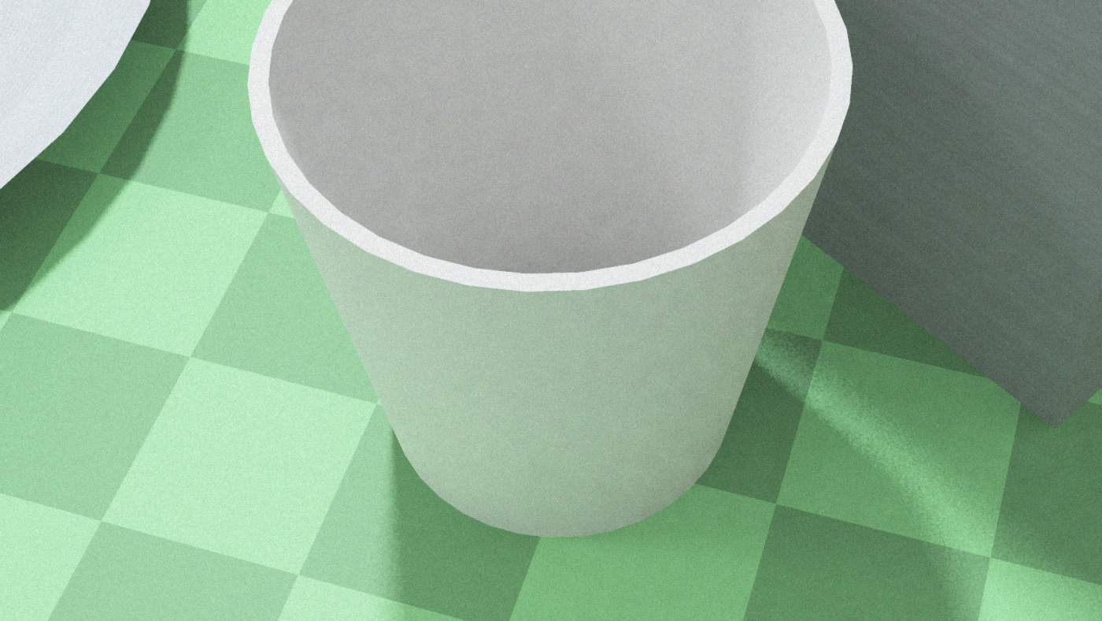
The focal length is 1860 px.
Operator: Looking at this photo, is point [360, 273] farther from the camera than the cup seen at [552, 190]? Answer yes or no.
Robot: No.
Operator: depth from camera for point [659, 33]
Give it in mm.
Robot: ~313 millimeters.
Operator: For this image, determine the depth of point [505, 154]. Give it in mm.
Robot: ~334 millimeters.
Operator: In three-dimensional space, how far apart are point [383, 505] and the cup seen at [552, 190], in mm?
Robot: ~66 millimeters.
Operator: How much distance lies between point [597, 64] and point [505, 154], point to point, in mm?
Robot: ~25 millimeters.
Operator: Point [511, 118] — depth, in mm?
Robot: ~329 millimeters.
Operator: Depth reading at point [597, 64], in mm?
Robot: ~322 millimeters.
Operator: Depth reading at point [383, 505], in mm?
Robot: ~325 millimeters.
